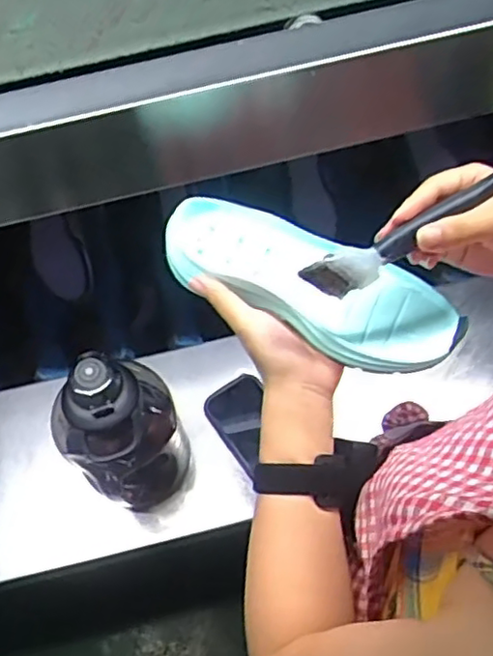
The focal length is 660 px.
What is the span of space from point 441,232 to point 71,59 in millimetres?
322

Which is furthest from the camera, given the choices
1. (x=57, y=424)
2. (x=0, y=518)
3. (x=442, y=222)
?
(x=0, y=518)

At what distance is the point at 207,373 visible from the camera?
87.0 centimetres

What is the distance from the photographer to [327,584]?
0.43 m

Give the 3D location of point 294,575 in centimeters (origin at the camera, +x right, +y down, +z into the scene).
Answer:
(3.2, 16.7, 43.8)

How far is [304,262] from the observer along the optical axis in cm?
51.8

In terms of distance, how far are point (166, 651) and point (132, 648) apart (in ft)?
0.25

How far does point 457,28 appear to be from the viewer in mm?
510

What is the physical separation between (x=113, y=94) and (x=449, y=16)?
0.26 metres

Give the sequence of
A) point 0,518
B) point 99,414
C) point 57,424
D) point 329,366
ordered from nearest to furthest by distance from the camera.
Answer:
point 329,366 < point 99,414 < point 57,424 < point 0,518

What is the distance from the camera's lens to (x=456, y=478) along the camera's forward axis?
325 millimetres

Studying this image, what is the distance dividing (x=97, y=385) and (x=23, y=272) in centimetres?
40.3

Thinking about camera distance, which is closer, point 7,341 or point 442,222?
point 442,222

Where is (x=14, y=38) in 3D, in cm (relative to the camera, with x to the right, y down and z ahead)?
(-18.8, -23.4, 54.6)

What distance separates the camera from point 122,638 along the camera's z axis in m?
1.41

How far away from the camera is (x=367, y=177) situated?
2.501 feet

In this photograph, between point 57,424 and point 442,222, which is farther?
point 57,424

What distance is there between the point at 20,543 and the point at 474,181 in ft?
2.09

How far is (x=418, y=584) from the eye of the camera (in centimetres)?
33.9

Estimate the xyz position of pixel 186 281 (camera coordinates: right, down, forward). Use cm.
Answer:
(-4.5, -3.4, 49.0)

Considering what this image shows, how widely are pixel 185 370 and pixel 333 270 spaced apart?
458 mm

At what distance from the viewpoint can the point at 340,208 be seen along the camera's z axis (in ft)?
2.65
